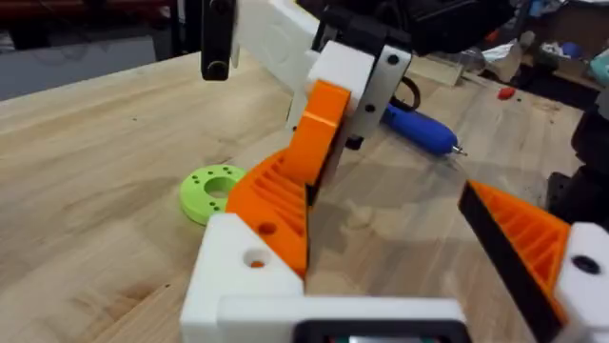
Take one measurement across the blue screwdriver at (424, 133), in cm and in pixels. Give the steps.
Real size: about 4.6 cm
Endpoints: (419, 145), (432, 119)
Size in the image = sqrt((432 - 419)^2 + (145 - 119)^2) = 29 px
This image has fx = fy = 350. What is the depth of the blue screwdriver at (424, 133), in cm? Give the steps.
Depth = focal length * real size / size in the image = 350 * 4.6 / 29 = 55.5 cm
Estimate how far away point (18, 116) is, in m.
0.472
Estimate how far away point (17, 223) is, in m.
0.334
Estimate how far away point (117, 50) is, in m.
1.417
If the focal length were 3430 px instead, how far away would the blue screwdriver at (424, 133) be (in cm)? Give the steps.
Depth = focal length * real size / size in the image = 3430 * 4.6 / 29 = 544.1 cm
